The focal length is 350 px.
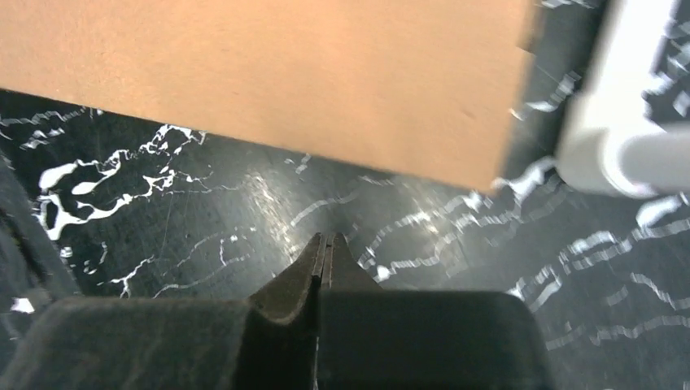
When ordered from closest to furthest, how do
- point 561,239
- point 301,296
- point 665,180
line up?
point 301,296 < point 665,180 < point 561,239

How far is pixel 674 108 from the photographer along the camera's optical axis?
204 mm

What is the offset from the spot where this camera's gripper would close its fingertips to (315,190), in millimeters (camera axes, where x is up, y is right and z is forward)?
(22, -10, 63)

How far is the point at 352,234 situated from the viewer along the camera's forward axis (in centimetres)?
21.4

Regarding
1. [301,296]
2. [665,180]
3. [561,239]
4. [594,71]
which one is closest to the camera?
[301,296]

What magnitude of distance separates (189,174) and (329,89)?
4.52 inches

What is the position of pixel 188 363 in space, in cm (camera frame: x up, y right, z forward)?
(-1.4, -1.3, 3.0)

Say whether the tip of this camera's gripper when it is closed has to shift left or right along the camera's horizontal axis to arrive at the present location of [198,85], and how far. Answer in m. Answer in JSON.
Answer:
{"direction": "left", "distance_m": 0.053}

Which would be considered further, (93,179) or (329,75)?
(93,179)

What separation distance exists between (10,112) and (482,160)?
0.882ft

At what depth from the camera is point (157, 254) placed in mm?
217

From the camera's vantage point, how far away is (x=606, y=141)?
160mm

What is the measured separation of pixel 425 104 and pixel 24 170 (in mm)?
240

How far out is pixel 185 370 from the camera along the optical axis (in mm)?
29

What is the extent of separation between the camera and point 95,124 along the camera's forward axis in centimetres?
21.0

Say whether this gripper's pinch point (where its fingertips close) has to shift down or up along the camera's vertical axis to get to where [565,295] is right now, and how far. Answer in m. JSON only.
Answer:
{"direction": "down", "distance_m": 0.042}

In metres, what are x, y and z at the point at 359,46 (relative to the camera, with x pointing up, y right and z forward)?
(0.062, 0.006, 0.143)

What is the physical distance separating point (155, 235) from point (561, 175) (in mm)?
243

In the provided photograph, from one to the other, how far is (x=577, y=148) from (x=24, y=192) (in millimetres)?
321

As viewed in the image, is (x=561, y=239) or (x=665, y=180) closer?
(x=665, y=180)

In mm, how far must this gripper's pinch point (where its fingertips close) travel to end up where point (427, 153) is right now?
55

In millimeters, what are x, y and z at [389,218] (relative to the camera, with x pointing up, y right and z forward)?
(-12, 26, 213)

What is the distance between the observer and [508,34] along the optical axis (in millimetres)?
141

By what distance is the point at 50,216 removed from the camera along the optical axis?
0.22 metres

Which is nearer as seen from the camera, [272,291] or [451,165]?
[272,291]

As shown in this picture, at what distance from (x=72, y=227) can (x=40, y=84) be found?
0.10 metres

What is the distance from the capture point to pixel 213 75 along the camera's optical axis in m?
0.14
